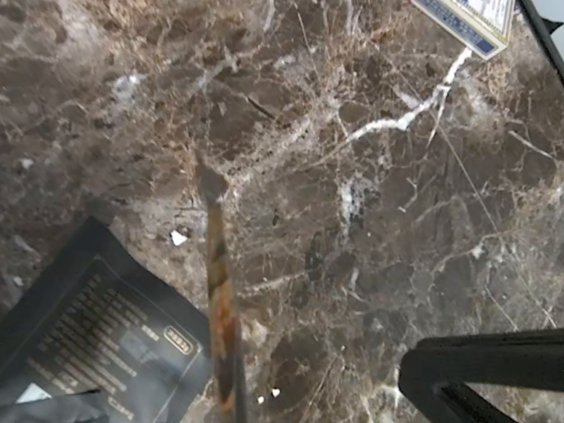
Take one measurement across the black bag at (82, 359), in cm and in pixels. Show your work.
Physical size ≈ 7.7 cm
Endpoints: (10, 313), (180, 421)
Apparent size = √((180 - 10)² + (421 - 313)²) = 201 px
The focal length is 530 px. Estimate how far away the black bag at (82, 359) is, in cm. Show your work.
Depth = focal length · physical size / apparent size = 530 · 7.7 / 201 = 20.3 cm
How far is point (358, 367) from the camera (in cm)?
26.1
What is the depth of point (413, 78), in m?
0.32
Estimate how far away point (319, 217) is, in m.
0.27
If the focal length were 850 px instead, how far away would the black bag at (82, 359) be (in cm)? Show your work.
Depth = focal length · physical size / apparent size = 850 · 7.7 / 201 = 32.6 cm
